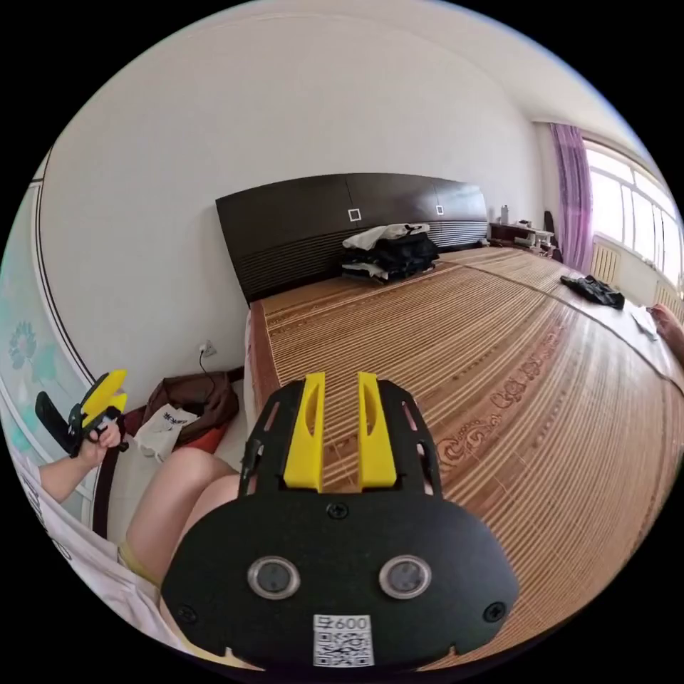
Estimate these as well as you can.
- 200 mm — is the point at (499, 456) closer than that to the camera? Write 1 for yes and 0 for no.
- 0
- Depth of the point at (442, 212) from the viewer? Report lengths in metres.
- Roughly 1.360 m from the viewpoint.
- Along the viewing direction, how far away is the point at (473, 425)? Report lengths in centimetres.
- 31.2 cm or so.
